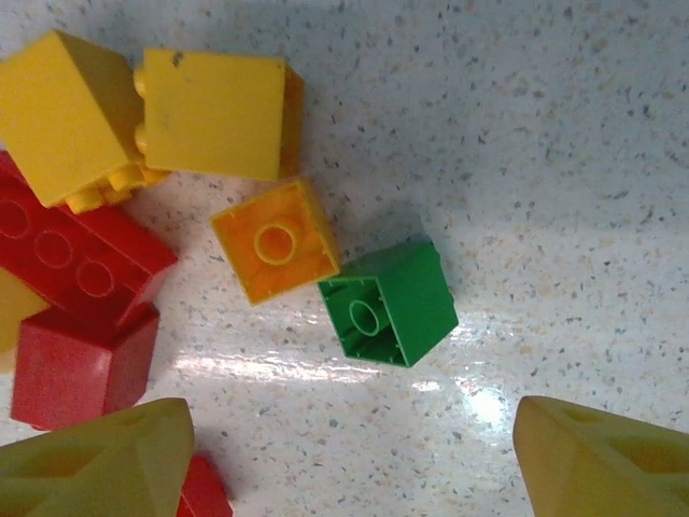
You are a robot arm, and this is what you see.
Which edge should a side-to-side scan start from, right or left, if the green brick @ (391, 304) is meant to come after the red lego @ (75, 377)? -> left
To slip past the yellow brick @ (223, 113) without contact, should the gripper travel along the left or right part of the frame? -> right
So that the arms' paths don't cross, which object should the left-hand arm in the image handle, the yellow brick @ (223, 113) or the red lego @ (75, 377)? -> the red lego
